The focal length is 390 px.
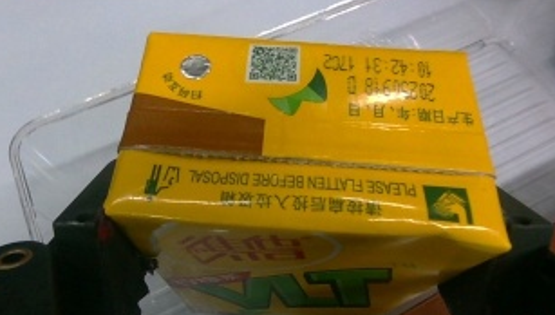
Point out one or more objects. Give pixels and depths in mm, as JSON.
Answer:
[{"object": "bin", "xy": [498, 66], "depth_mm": 243}, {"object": "carton", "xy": [306, 165], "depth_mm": 68}]

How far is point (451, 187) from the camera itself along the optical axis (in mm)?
68

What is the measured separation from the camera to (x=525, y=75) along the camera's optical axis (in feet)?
0.790

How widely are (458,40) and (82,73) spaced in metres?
0.232

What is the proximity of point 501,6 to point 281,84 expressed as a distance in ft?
0.824

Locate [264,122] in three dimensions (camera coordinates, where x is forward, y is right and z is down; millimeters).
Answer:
(71, -2, -6)

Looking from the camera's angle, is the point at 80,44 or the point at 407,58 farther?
the point at 80,44

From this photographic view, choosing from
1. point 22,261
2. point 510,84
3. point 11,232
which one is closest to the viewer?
point 22,261

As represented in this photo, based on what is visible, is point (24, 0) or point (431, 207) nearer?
point (431, 207)

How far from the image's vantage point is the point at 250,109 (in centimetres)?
7.2

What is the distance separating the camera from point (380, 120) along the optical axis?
73 millimetres

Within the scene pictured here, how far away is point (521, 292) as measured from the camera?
0.075 metres

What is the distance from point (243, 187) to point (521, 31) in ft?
0.851

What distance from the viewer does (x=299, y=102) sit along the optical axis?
7.4 cm

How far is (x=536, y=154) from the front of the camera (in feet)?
0.715

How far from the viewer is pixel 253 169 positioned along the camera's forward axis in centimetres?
6.7

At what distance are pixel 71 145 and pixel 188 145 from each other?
0.298 ft

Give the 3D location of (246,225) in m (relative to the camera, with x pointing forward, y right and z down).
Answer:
(0.062, -0.005, 0.011)
